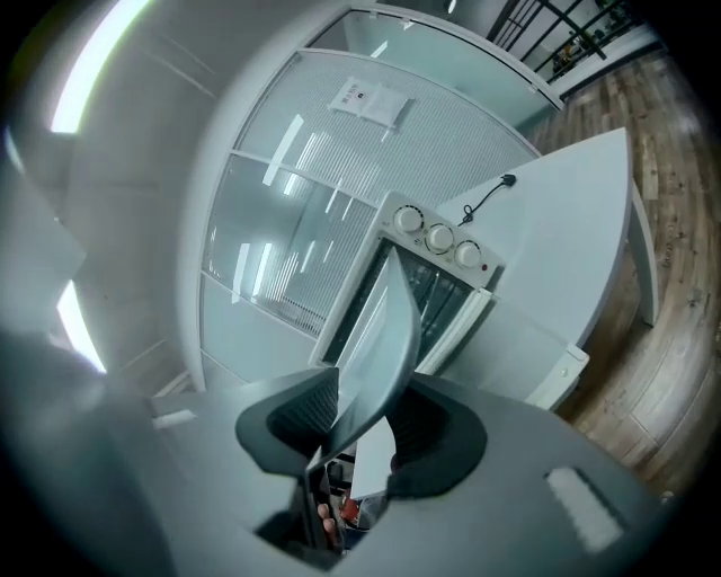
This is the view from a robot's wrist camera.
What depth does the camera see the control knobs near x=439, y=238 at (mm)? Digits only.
262
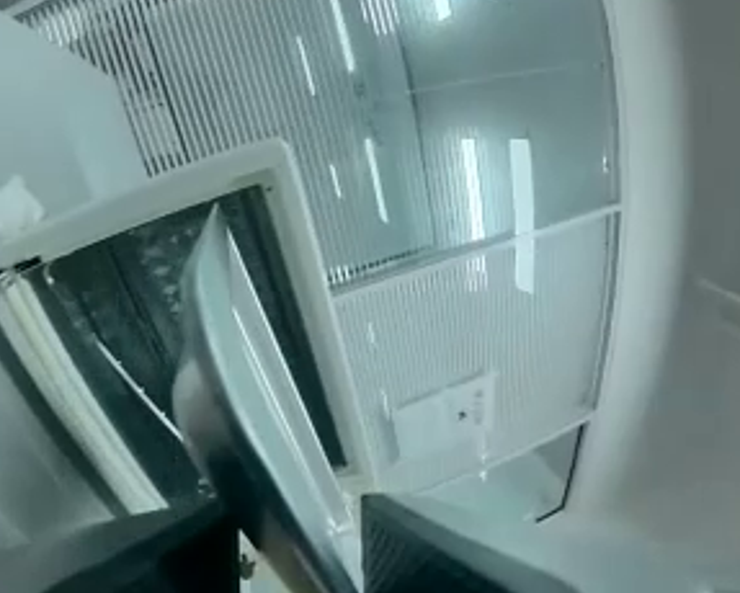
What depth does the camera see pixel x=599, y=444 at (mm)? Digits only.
2095
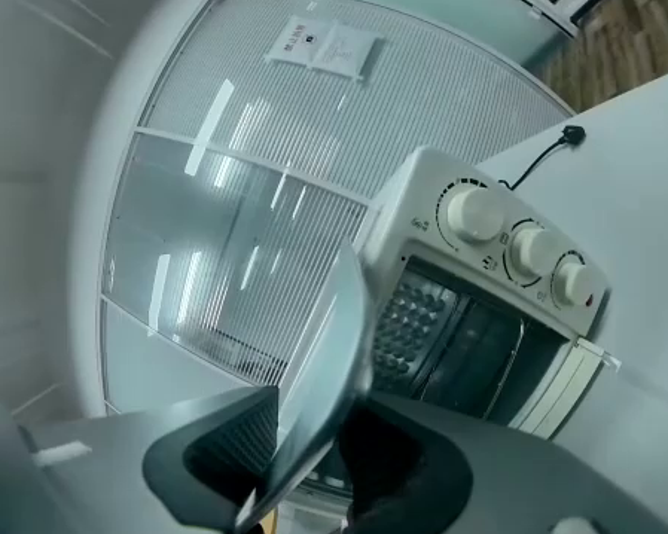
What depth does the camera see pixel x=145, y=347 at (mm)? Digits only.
1035
